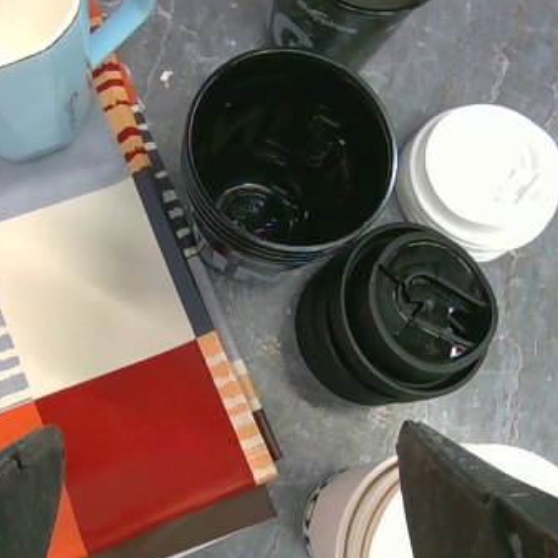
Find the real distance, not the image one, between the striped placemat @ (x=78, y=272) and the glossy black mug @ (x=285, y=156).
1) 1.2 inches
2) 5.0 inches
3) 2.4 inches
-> 2
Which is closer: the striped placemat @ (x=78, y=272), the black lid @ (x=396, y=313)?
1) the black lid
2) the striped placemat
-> 1
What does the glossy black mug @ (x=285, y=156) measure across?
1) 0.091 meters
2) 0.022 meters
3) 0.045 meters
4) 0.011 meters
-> 1
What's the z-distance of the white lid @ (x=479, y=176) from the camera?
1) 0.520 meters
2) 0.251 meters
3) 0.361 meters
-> 3
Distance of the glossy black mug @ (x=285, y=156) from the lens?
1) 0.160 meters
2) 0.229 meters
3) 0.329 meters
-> 3
